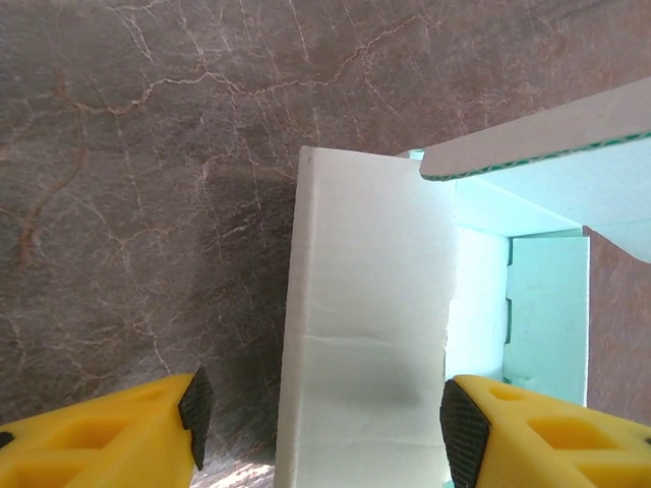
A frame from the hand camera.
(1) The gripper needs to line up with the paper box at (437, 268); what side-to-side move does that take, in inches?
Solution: Something like 1 in to the right.
